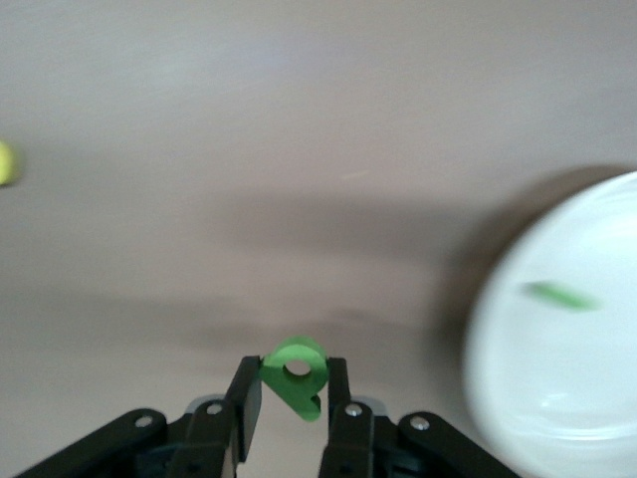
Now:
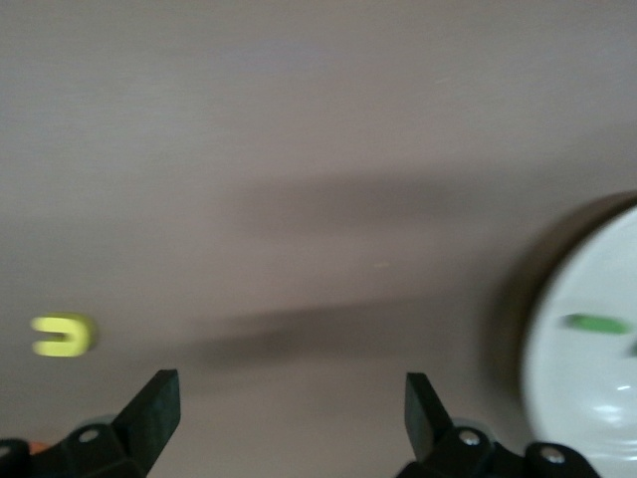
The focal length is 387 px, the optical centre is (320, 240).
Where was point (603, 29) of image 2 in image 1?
out of view
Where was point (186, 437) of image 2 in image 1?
[108, 319]
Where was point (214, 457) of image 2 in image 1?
[135, 349]
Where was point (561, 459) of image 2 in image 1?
on the gripper
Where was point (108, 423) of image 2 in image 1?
on the gripper
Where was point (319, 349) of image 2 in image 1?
[279, 252]
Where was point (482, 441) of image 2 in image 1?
on the gripper
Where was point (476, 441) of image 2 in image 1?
on the gripper
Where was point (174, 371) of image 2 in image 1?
on the gripper
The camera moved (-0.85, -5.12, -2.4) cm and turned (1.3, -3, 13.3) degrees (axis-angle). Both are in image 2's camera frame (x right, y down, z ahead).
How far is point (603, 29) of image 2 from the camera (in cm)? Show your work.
Same point in image 1: out of view, so can't triangulate
Estimated depth: about 20.6 cm
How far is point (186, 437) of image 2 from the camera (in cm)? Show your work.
Same point in image 1: (108, 319)
Lens distortion: small
With the camera's turn undone = (108, 319) rotated by (-1.3, 3, -13.3) degrees = (156, 370)
Disparity in y = 370 - 437 = -67 px
Pixels from centre = 370 - 240 = 130 px
Depth = (focal length * move down - pixels from centre * move ahead) / disparity = (387 * (-5.12) - 130 * (-2.4)) / (-67) = (-1981.44 - (-312)) / (-67) = -1669.44 / (-67) = 24.9 cm
